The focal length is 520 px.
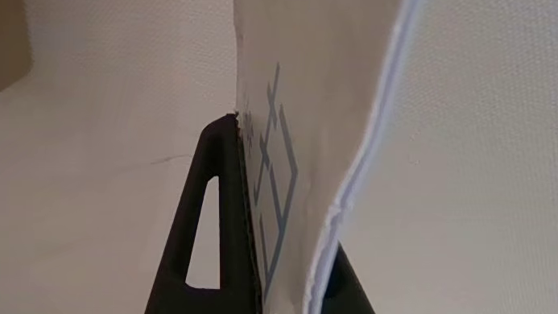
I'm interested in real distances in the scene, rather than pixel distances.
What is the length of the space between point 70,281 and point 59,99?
0.16m

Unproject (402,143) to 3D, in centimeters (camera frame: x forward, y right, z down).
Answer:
(19.9, 4.4, -0.5)

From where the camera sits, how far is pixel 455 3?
15.7 cm

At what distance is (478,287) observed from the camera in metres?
0.26

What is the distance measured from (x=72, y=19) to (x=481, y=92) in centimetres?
13.9

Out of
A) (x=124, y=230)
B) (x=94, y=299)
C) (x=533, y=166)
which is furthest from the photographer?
(x=94, y=299)

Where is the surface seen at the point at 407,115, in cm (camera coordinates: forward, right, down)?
(18.8, 4.3, -1.4)

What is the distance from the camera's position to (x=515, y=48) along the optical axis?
0.545 ft

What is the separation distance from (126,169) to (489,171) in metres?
0.15

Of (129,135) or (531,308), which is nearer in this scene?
(129,135)

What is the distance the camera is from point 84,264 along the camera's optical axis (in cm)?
29.9

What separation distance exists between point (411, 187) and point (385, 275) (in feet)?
0.22

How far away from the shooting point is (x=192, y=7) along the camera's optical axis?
164mm

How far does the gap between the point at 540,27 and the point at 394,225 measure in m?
0.10

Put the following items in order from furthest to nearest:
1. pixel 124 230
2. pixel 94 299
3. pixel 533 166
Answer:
pixel 94 299 > pixel 124 230 > pixel 533 166

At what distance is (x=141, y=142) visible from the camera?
0.700 feet

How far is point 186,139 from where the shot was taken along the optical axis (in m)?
0.21

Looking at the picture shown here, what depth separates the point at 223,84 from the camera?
0.19 metres

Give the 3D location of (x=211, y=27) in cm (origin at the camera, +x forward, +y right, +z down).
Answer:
(16.9, -2.3, -4.3)

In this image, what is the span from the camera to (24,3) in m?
0.17

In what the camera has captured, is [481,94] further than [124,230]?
No

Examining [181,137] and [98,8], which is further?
[181,137]
